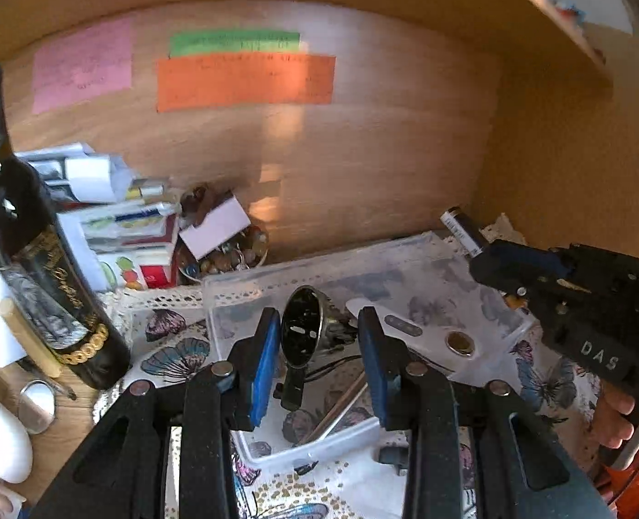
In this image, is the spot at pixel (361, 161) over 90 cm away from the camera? no
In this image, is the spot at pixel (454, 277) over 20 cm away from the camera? yes
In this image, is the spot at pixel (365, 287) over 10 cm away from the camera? yes
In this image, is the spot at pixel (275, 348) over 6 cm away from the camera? yes
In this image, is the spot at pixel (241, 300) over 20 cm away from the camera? yes
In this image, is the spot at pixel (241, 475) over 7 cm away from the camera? yes
